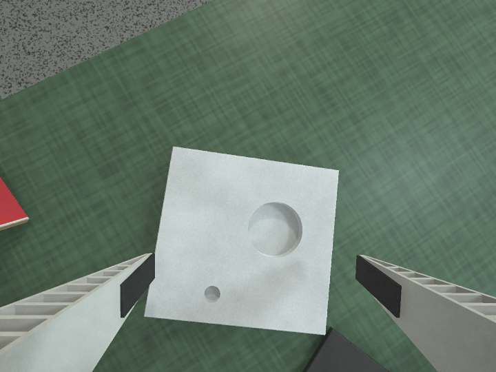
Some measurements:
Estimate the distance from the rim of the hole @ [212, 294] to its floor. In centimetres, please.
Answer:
0.5
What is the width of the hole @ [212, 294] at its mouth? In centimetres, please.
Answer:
1.0
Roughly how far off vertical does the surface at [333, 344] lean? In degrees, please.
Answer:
81
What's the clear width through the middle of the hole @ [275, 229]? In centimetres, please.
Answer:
3.5
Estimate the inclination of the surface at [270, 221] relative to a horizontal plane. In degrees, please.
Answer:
0
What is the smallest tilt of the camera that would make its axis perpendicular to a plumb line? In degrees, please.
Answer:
82
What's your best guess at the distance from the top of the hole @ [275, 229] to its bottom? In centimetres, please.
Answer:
0.9
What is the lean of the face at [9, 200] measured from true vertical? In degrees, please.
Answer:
35
